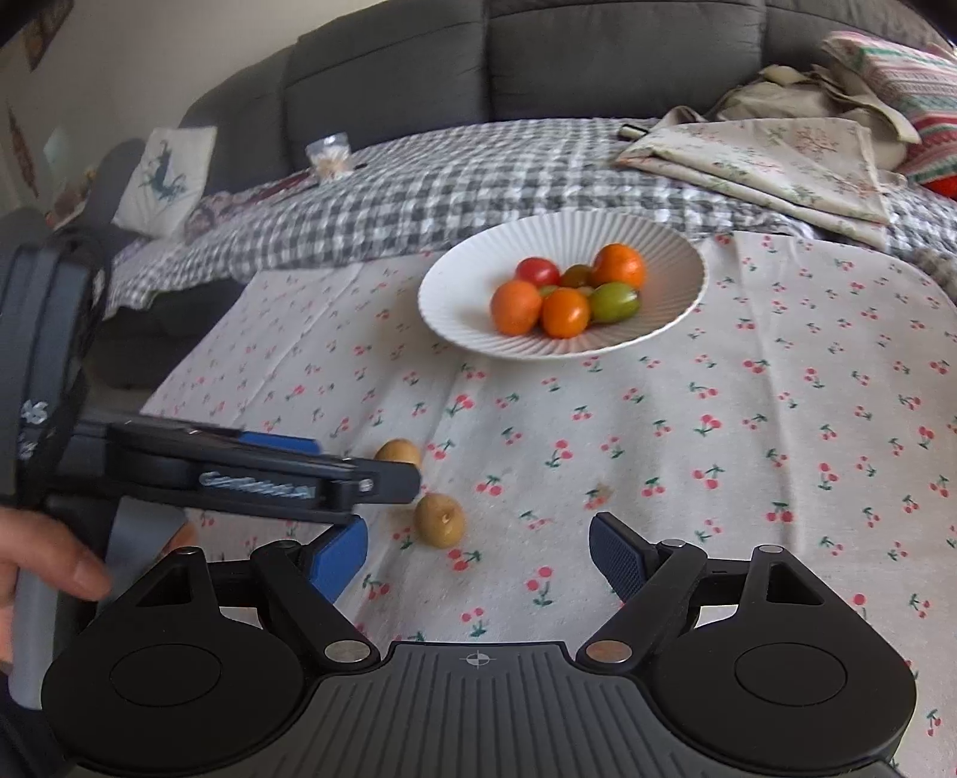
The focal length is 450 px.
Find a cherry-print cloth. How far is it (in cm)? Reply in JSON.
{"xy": [795, 414], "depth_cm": 21.9}
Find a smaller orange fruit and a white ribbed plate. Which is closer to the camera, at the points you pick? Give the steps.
Smaller orange fruit: at (566, 312), depth ≈ 28.2 cm
White ribbed plate: at (460, 285), depth ≈ 35.3 cm
Compare the depths: 28.2 < 35.3
Answer: smaller orange fruit
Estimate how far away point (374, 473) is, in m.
0.168
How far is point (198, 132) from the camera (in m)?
0.962
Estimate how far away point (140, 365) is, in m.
0.934
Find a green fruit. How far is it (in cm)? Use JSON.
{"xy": [613, 303], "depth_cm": 27.8}
